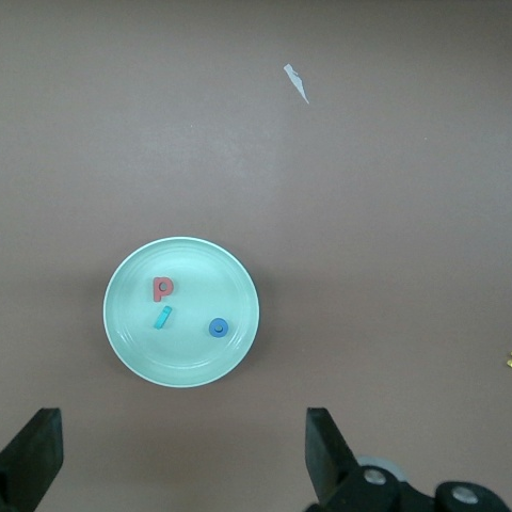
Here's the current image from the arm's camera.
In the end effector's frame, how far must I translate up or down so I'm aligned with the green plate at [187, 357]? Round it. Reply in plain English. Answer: The TCP, moving up or down in the gripper frame to center on the green plate at [187, 357], needs to go 4 in down.
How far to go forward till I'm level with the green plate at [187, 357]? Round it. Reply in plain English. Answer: For the fingertips to be even with the green plate at [187, 357], the arm must advance 15 in.
